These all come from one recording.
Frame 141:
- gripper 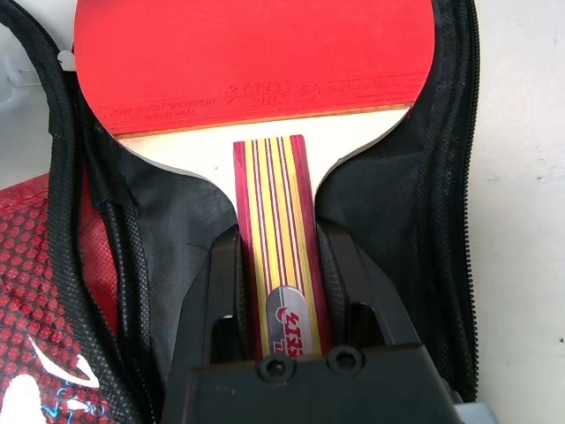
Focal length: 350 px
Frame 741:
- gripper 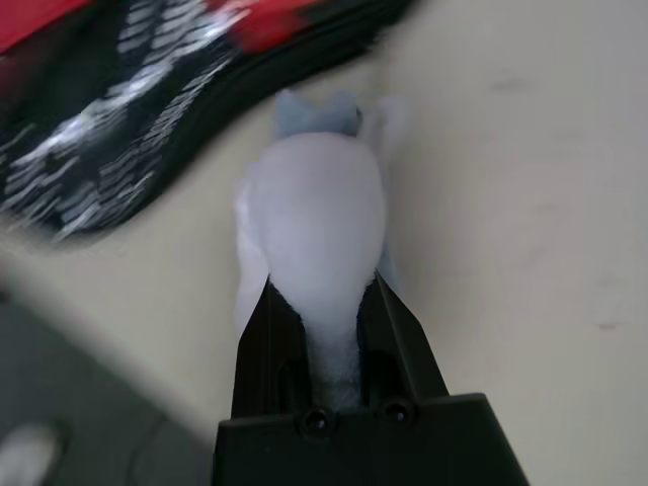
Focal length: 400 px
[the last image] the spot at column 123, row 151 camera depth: 16.9 centimetres
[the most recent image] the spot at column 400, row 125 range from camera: 18.6 centimetres
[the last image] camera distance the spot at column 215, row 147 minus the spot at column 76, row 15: 3.9 centimetres
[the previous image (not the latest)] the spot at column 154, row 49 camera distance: 13.7 centimetres
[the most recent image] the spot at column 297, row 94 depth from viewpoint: 17.4 centimetres
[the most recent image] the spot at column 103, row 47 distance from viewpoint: 14.9 centimetres
